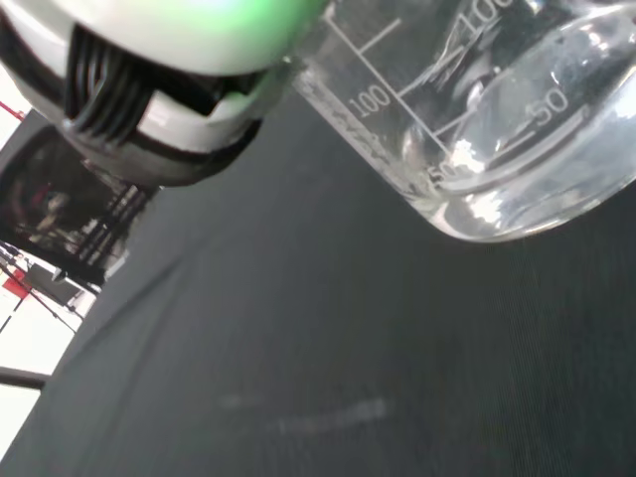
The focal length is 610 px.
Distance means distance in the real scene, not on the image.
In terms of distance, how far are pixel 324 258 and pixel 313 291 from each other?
0.020m

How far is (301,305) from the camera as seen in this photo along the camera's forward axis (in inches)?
10.82

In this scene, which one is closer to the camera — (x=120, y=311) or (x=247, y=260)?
(x=247, y=260)

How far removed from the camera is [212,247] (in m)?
0.458

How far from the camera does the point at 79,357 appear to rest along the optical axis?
0.577 meters

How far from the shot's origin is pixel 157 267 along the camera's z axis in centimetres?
56.6

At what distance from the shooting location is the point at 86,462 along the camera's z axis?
14.56 inches

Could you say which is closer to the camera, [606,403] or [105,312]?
[606,403]

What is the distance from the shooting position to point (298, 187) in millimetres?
388

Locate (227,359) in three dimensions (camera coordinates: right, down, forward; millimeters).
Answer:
(-47, 60, 303)

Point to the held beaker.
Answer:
(477, 129)

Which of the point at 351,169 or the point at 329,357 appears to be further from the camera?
the point at 351,169

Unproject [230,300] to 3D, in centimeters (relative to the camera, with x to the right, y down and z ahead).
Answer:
(-5.3, 3.6, 35.4)

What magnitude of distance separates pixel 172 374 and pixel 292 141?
205 millimetres

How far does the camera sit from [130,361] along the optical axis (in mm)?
434

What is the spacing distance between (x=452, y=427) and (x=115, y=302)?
0.511 meters

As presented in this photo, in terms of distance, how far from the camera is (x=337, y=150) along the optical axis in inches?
14.70
